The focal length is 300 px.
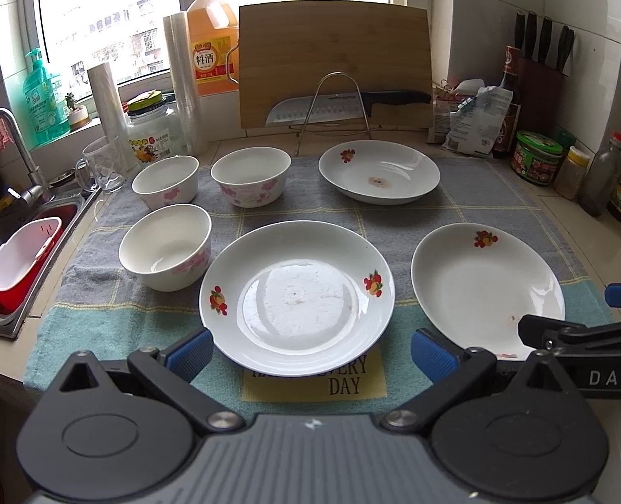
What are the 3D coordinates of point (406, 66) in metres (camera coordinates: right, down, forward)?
(0.173, -0.341, 0.461)

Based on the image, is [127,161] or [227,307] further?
[127,161]

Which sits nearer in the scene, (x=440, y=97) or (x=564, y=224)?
(x=564, y=224)

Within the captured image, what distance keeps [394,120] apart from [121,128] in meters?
0.525

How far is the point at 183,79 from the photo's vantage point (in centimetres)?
46.0

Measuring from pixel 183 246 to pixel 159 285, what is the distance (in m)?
0.079

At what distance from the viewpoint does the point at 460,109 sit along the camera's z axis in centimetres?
48.0

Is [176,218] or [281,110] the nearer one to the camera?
[176,218]

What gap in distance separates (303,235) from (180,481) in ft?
1.006

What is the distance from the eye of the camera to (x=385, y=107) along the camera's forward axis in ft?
1.601

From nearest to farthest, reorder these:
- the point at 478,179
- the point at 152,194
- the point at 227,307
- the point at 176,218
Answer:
the point at 227,307, the point at 176,218, the point at 152,194, the point at 478,179

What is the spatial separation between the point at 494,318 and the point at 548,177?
0.385 meters

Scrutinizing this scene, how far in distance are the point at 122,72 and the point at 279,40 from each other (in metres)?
0.488

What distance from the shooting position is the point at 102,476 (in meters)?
0.032

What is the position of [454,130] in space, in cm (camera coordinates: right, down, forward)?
(27.9, -23.7, 51.0)

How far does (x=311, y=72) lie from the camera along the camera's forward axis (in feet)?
1.537

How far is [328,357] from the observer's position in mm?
237

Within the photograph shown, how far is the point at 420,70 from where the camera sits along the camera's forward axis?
46.2 centimetres

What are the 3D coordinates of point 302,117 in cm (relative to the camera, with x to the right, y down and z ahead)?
(-1.4, -23.5, 49.6)

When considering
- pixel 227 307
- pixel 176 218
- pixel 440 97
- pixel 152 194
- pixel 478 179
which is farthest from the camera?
pixel 440 97

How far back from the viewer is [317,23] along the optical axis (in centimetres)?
43.2

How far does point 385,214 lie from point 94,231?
1.488ft

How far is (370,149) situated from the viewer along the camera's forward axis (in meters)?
0.490
